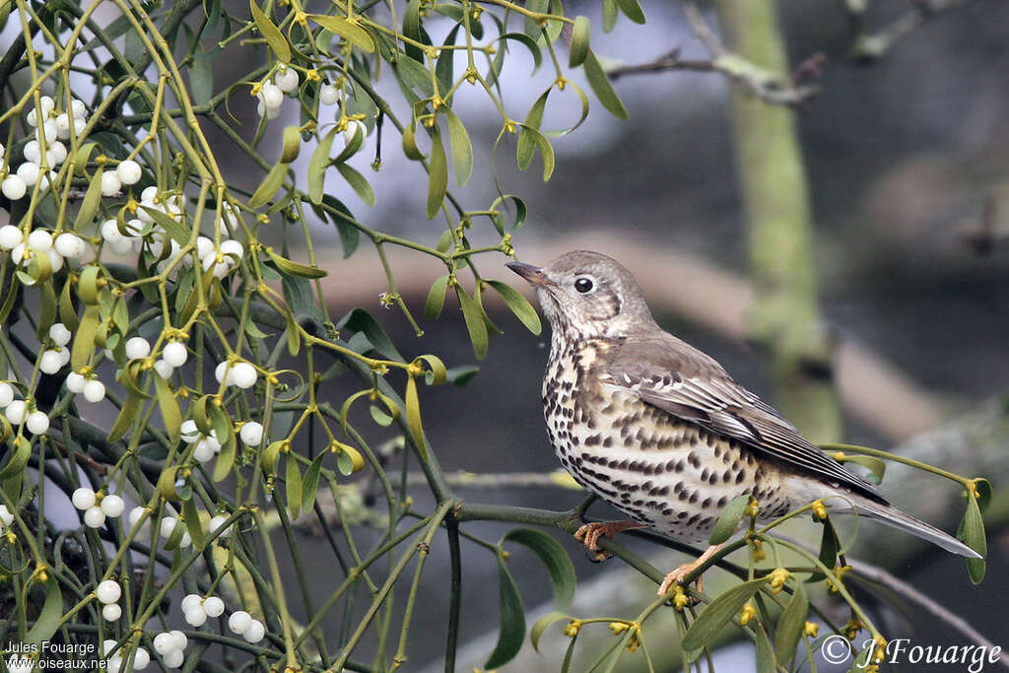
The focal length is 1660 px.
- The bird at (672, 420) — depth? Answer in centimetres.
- 91.1 centimetres.
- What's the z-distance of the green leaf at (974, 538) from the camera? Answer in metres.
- 0.696 metres.
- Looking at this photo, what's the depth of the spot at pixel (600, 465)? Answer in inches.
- 34.7 inches.
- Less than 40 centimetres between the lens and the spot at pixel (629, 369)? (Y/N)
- N.
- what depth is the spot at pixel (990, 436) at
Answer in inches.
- 51.7 inches.
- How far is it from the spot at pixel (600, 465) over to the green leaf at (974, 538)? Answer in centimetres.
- 23.6 centimetres.
